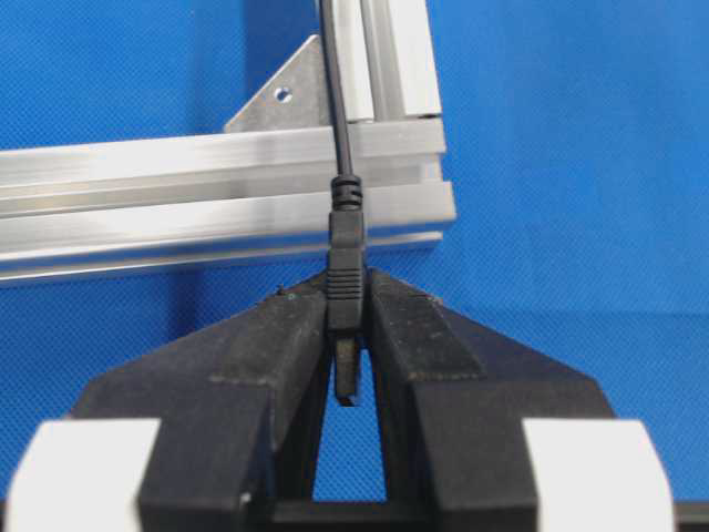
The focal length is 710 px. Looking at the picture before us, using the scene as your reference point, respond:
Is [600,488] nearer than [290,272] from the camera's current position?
Yes

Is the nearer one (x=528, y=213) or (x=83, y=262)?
(x=83, y=262)

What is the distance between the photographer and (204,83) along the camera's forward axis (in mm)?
219

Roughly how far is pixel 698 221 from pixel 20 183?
20.0cm

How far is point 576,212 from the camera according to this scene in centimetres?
21.8

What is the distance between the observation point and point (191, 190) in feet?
0.627

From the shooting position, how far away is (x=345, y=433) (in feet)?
0.641

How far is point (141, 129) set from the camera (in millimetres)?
213

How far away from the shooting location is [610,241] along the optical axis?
0.709ft

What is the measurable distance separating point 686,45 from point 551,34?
0.154 feet

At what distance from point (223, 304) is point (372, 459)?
60 mm

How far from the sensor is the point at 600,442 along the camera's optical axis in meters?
0.066

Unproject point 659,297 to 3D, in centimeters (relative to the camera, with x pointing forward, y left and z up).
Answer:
(21.3, -9.6, -1.1)

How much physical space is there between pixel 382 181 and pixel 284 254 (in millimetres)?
35

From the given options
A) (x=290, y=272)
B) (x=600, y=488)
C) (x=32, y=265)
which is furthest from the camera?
(x=290, y=272)

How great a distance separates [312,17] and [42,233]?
109 mm

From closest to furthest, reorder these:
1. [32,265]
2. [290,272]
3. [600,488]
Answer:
[600,488], [32,265], [290,272]

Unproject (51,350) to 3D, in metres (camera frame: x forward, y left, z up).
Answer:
(0.195, 0.081, -0.025)

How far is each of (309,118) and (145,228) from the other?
54 mm

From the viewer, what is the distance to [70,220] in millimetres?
182

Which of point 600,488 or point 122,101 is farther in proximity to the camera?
point 122,101

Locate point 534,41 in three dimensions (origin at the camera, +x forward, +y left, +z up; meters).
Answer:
(0.232, -0.064, 0.073)

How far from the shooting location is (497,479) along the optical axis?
0.063 m
